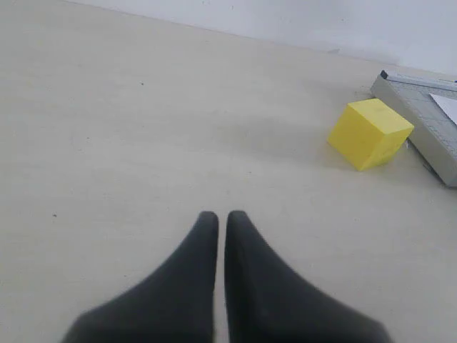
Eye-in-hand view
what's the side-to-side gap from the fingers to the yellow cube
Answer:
right by 162 mm
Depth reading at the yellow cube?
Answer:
about 402 mm
